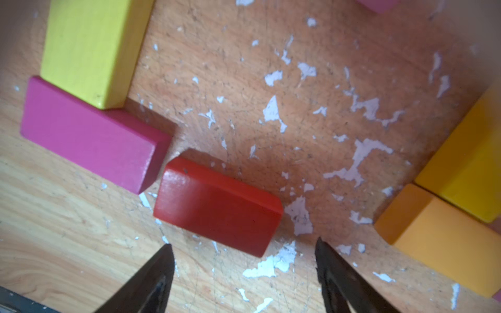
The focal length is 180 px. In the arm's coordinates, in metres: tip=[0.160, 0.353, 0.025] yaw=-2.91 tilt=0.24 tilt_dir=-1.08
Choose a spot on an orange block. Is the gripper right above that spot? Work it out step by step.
Orange block: pixel (421, 225)
Where the gripper would land: (246, 252)
Offset right in the picture ≈ 0.082 m
Offset up in the picture ≈ 0.022 m
Picture right, in the arm's axes = (cos(yaw), sin(yaw)) = (cos(-2.91), sin(-2.91)) = (-0.973, -0.230)
Picture up, in the arm's axes = (-sin(yaw), cos(yaw)) = (0.230, -0.973)
Move = offset right × picture right + offset up × picture up = 0.082 × (-0.973, -0.230) + 0.022 × (0.230, -0.973) = (-0.075, -0.040) m
Goal = tip + move = (0.160, 0.353) + (-0.075, -0.040) = (0.085, 0.313) m
Distance to move = √((-0.075)² + (-0.040)²) = 0.085 m
Lined up (within 0.02 m)? 0.085 ≥ 0.02, so no
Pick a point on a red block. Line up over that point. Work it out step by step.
Red block: pixel (206, 202)
Where the gripper would land: (246, 252)
Offset right in the picture ≈ -0.020 m
Offset up in the picture ≈ 0.029 m
Picture right, in the arm's axes = (cos(yaw), sin(yaw)) = (cos(-2.91), sin(-2.91)) = (-0.973, -0.230)
Picture up, in the arm's axes = (-sin(yaw), cos(yaw)) = (0.230, -0.973)
Move = offset right × picture right + offset up × picture up = -0.020 × (-0.973, -0.230) + 0.029 × (0.230, -0.973) = (0.026, -0.024) m
Goal = tip + move = (0.160, 0.353) + (0.026, -0.024) = (0.186, 0.329) m
Distance to move = √(0.026² + (-0.024)²) = 0.035 m
Lined up already (within 0.02 m)? 0.035 ≥ 0.02, so no
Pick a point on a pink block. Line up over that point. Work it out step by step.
Pink block: pixel (107, 141)
Where the gripper would land: (246, 252)
Offset right in the picture ≈ -0.064 m
Offset up in the picture ≈ 0.056 m
Picture right, in the arm's axes = (cos(yaw), sin(yaw)) = (cos(-2.91), sin(-2.91)) = (-0.973, -0.230)
Picture up, in the arm's axes = (-sin(yaw), cos(yaw)) = (0.230, -0.973)
Move = offset right × picture right + offset up × picture up = -0.064 × (-0.973, -0.230) + 0.056 × (0.230, -0.973) = (0.075, -0.040) m
Goal = tip + move = (0.160, 0.353) + (0.075, -0.040) = (0.235, 0.313) m
Distance to move = √(0.075² + (-0.040)²) = 0.085 m
Lined up already (within 0.02 m)? 0.085 ≥ 0.02, so no
